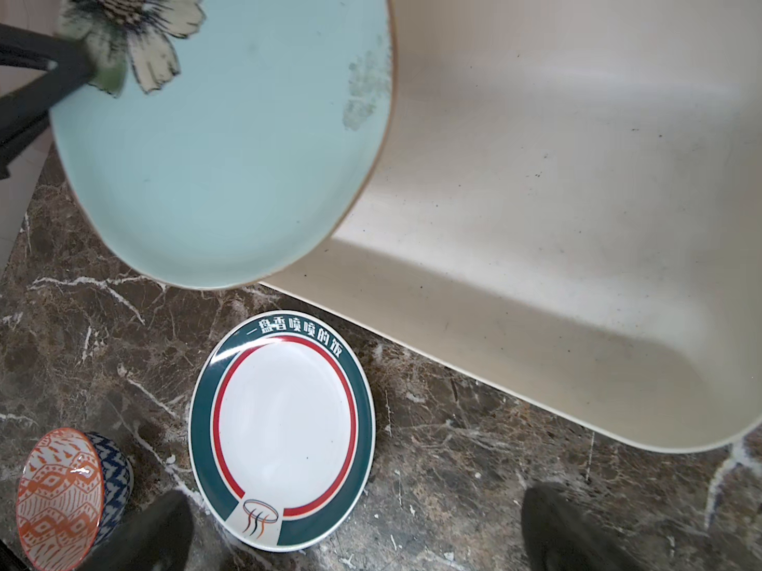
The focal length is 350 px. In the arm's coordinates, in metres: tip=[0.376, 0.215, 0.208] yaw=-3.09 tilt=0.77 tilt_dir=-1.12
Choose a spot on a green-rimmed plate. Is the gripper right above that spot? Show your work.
Green-rimmed plate: pixel (280, 411)
Spot straight below the gripper: (440, 433)
Gap right in the image ≈ -0.137 m
Gap up in the image ≈ 0.014 m
Image right, in the arm's axes = (cos(yaw), sin(yaw)) = (cos(-3.09), sin(-3.09)) = (-0.999, -0.052)
Image up, in the arm's axes = (-sin(yaw), cos(yaw)) = (0.052, -0.999)
Move = gap right · image right + gap up · image up = -0.137 · (-0.999, -0.052) + 0.014 · (0.052, -0.999) = (0.138, -0.007) m
Target = tip + move = (0.376, 0.215) + (0.138, -0.007) = (0.514, 0.208) m
Distance to move = √(0.138² + (-0.007)²) = 0.138 m
Lined up (within 0.02 m)? 0.138 ≥ 0.02, so no
